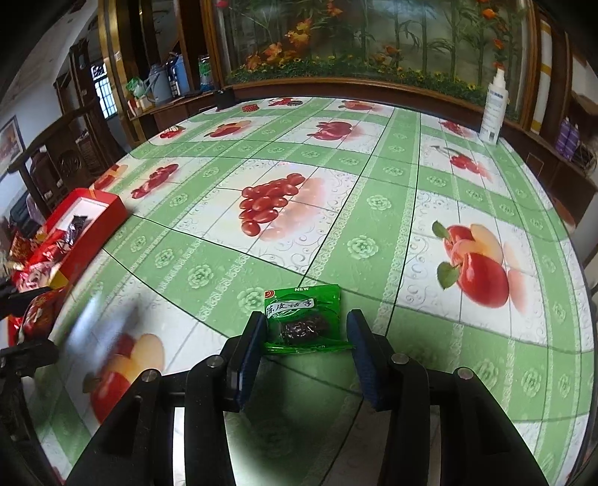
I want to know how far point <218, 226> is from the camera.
Approximately 0.19 m.
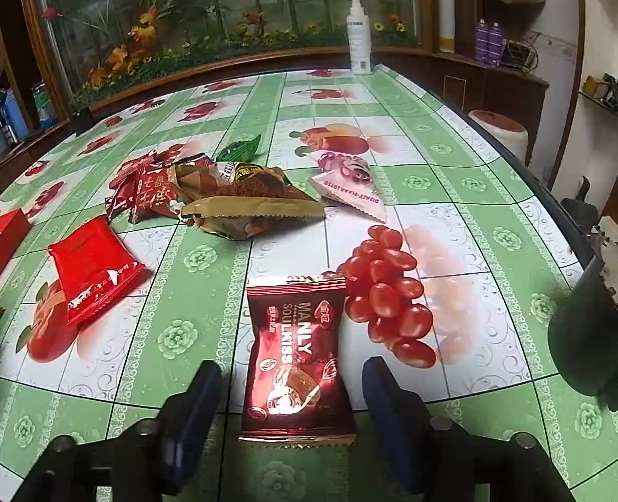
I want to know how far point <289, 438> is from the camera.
Approximately 0.10 m.
